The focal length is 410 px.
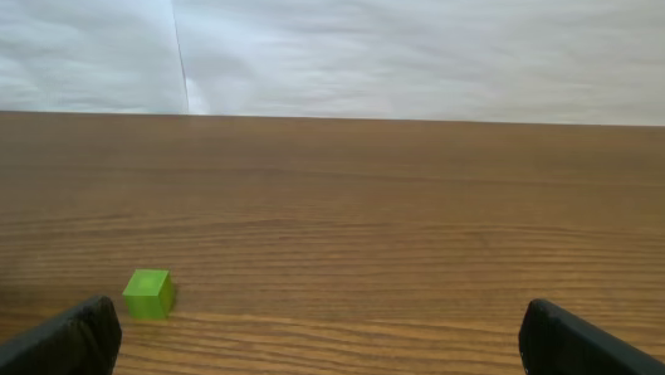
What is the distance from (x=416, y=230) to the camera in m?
0.41

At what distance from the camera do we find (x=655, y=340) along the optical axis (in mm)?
303

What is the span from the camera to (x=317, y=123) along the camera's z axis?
62.2 centimetres

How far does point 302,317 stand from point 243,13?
1.419ft

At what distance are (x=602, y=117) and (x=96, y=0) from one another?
29.77 inches

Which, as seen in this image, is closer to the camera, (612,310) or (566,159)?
(612,310)

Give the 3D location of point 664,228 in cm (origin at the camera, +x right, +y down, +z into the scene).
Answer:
(33.2, 4.1, 42.1)

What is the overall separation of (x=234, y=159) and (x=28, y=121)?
0.35m

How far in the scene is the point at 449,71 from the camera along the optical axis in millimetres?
604

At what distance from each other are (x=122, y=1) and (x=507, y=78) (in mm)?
553

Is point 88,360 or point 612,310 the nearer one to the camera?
point 88,360

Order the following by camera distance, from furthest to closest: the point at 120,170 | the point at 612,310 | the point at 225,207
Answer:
the point at 120,170 → the point at 225,207 → the point at 612,310

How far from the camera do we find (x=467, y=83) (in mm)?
614

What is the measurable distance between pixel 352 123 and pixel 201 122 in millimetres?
228

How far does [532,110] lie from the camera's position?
24.98 inches

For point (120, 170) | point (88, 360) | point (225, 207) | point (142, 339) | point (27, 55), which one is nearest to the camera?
point (88, 360)

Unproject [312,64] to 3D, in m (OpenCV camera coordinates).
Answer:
(-0.030, -0.178, 0.601)

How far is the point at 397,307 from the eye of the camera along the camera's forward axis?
1.055ft

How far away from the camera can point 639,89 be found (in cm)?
61.6

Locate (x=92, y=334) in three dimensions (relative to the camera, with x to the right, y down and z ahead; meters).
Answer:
(-0.051, 0.031, 0.085)

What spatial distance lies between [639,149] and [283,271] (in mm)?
526

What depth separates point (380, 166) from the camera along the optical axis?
20.35 inches

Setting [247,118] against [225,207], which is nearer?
[225,207]
